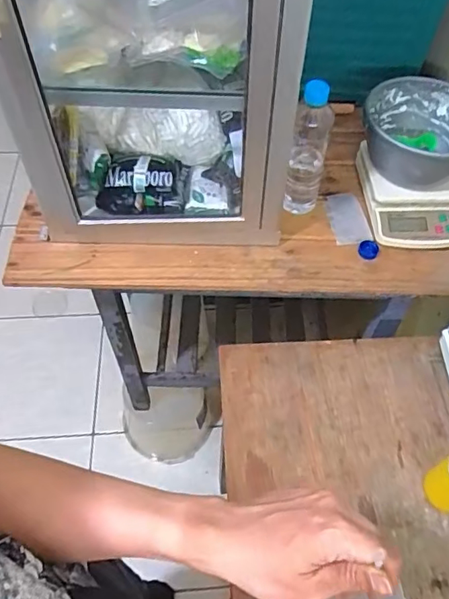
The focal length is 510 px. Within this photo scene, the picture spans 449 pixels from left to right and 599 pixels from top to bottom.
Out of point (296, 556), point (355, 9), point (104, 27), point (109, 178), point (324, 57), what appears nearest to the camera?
point (296, 556)

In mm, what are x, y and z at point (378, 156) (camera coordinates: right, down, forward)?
(247, -230, 790)

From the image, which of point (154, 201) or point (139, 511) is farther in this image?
point (154, 201)

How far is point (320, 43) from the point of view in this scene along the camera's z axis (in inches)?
35.95

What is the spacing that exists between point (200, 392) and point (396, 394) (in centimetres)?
64.2

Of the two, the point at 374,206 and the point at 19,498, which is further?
the point at 374,206

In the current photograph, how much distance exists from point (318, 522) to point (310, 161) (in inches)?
21.86

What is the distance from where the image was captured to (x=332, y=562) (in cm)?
36.8

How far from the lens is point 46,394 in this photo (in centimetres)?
151.2

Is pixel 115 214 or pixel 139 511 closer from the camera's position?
pixel 139 511

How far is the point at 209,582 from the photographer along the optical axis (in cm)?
128.3

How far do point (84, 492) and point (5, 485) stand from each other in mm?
56

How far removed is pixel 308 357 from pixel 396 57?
0.608 m

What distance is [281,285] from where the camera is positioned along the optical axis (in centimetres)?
76.9

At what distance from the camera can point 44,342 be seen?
5.254 ft

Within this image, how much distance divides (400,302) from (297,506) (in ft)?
1.876

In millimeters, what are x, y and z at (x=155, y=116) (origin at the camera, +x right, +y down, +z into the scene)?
(-101, -273, 740)

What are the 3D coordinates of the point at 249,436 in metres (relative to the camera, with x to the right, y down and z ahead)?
(0.036, 0.191, 0.729)

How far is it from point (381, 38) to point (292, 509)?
0.860 meters

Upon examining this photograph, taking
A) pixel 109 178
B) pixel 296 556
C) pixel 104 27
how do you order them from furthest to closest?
pixel 109 178, pixel 104 27, pixel 296 556

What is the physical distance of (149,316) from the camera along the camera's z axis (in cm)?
164.3

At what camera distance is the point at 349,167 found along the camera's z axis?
2.898ft

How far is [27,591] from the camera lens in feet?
1.031
